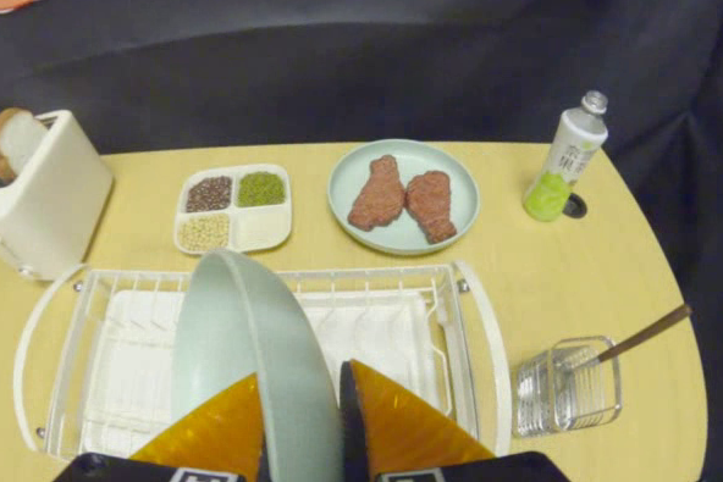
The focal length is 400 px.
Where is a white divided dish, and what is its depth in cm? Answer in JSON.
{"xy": [254, 223], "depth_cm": 52.9}
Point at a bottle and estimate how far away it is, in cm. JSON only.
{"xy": [580, 128], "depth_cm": 37.8}
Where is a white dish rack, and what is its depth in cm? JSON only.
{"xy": [385, 317], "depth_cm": 41.4}
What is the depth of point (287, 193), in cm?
56.8
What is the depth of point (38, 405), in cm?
33.7
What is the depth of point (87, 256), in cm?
51.1
